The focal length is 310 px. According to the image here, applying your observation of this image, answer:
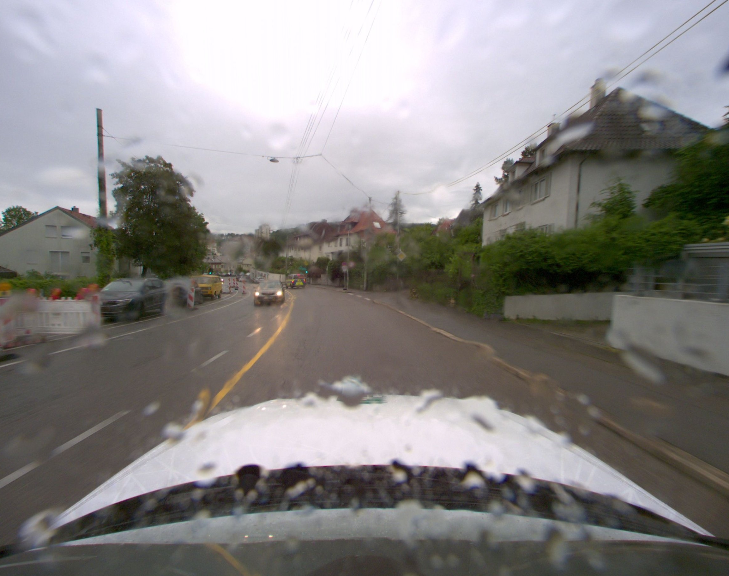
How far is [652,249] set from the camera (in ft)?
32.2

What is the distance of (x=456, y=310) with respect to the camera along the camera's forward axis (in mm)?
13152

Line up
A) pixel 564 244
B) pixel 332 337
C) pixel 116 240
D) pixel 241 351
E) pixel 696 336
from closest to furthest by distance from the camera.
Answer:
pixel 696 336, pixel 241 351, pixel 332 337, pixel 564 244, pixel 116 240

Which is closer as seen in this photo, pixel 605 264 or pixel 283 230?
pixel 605 264

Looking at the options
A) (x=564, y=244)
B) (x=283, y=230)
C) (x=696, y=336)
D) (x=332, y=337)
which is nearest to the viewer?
(x=696, y=336)

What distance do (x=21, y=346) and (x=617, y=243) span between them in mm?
15674

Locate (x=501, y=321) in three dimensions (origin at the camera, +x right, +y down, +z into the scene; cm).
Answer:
(431, 104, 981)

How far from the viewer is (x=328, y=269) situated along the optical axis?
5048 cm

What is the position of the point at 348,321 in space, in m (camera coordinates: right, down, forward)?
(-0.58, 1.16, 10.88)

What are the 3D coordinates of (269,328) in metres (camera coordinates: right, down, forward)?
(-2.96, 1.25, 9.52)

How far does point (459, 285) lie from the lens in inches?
566

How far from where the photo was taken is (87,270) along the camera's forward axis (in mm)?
33489

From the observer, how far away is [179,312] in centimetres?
1498

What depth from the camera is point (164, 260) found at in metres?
33.4

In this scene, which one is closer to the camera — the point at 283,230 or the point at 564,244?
the point at 564,244

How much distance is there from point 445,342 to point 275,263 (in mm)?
76408

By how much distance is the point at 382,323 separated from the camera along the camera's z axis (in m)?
10.4

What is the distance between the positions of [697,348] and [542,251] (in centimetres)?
542

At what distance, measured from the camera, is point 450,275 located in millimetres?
14906

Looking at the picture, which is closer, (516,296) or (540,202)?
(516,296)

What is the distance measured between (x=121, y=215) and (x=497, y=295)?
36.8m

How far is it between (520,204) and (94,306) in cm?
2362

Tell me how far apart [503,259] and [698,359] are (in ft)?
18.9
